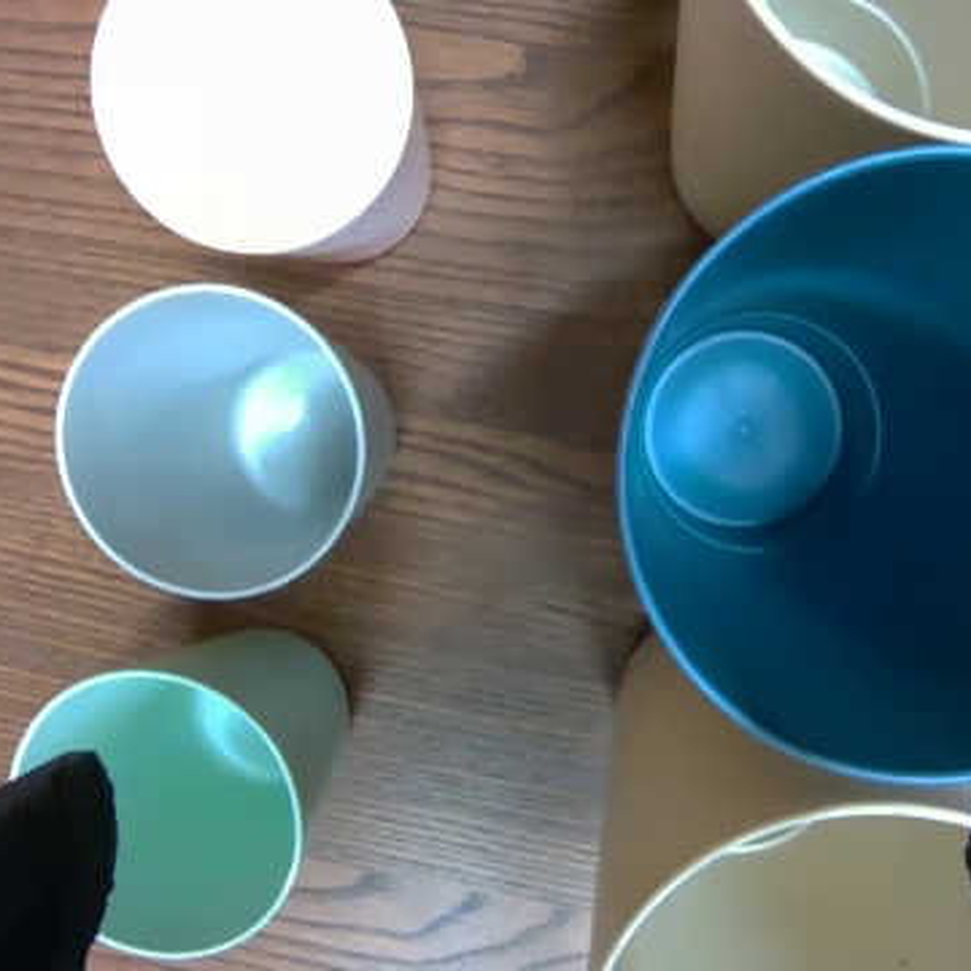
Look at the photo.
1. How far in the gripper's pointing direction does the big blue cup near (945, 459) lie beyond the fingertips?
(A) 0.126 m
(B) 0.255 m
A
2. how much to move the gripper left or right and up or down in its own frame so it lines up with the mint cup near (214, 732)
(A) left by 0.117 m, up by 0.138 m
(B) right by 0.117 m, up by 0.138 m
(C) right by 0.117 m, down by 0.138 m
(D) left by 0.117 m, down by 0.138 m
D
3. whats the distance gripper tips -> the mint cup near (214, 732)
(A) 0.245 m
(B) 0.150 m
A
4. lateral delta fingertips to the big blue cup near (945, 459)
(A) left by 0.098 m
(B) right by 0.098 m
B
